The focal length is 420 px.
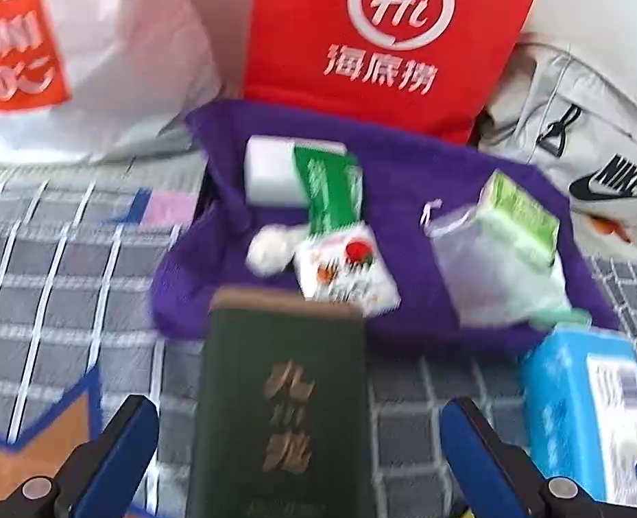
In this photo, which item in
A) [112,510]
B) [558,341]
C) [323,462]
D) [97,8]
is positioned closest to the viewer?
[112,510]

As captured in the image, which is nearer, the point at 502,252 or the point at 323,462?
the point at 323,462

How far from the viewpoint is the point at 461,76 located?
0.342m

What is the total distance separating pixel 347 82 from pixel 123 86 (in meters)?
0.188

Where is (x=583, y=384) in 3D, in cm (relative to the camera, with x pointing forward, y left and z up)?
(22.2, -17.1, -7.6)

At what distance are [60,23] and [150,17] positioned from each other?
0.062 metres

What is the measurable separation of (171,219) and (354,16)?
21.5 cm

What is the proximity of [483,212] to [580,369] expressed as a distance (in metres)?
0.140

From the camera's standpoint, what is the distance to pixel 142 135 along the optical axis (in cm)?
30.3

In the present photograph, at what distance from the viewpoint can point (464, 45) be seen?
317 millimetres

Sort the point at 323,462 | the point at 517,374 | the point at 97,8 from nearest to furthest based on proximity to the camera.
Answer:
the point at 323,462, the point at 97,8, the point at 517,374

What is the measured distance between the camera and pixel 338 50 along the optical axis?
0.323 meters

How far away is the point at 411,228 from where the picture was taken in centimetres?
34.5

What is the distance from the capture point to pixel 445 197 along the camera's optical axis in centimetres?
37.8

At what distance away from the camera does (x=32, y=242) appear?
0.846 ft

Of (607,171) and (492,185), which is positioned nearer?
(492,185)

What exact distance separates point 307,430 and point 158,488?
0.094m

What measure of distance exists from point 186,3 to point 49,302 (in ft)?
0.789

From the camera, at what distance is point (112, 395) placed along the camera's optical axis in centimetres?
21.2

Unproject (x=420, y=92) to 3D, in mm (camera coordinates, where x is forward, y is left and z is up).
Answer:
(355, -93, 151)

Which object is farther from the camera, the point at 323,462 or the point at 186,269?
the point at 186,269

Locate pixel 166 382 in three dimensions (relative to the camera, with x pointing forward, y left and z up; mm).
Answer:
(224, 87, -70)

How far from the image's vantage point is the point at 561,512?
59mm
